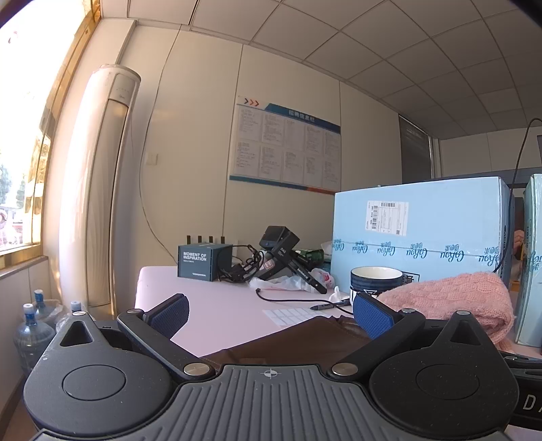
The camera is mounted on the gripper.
Please report the distance between the lens and the spot at 363,108. Use m. A rough figure will do. Just the number. -> 2.7
What's the camera's distance to the spot at 205,153, in m? A rough figure will do. Just the number. -> 1.9
What distance separates the spot at 392,218 from the camera, in m? A rough figure will do. Just the number. -> 0.5
Find the real distance, not the image one, between the spot at 134,274 and the spot at 395,202. Use m. A rough figure will do. Just the number. -> 1.8
If you measured from the camera, would the spot at 181,53 or the spot at 395,202 be closer? -> spot at 395,202
Tell me the distance from the viewpoint to the spot at 71,118. Use m. A rough figure will do. Just the number. -> 1.3
